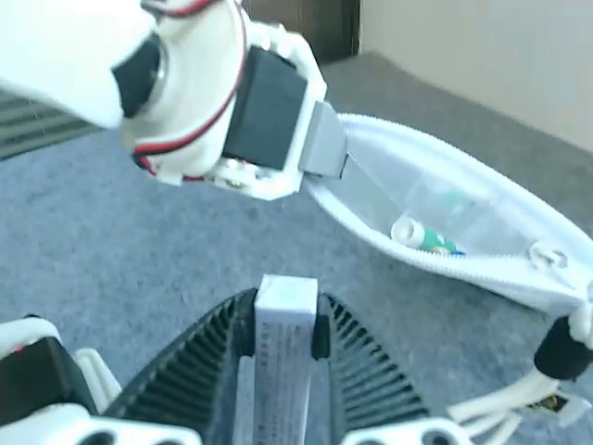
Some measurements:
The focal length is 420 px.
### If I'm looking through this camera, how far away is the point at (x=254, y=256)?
About 36.5 cm

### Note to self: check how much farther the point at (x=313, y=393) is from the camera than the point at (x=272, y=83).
About 15.1 cm

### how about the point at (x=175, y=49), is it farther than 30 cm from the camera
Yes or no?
No

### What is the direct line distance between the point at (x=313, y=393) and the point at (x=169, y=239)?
About 20.3 cm

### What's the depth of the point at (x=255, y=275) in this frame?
About 34.7 cm

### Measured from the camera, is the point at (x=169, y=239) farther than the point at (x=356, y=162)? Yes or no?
Yes

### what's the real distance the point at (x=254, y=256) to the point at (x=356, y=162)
About 20.4 cm

